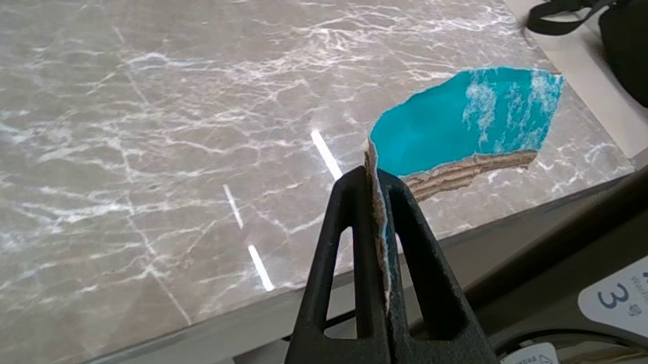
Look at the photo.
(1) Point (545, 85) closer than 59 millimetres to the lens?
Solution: Nope.
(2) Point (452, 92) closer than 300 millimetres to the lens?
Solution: Yep.
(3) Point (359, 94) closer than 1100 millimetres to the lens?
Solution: Yep.
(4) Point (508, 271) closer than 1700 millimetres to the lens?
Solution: Yep.
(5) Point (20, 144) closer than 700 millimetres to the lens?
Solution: Yep.
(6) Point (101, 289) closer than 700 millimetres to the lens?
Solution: Yep.
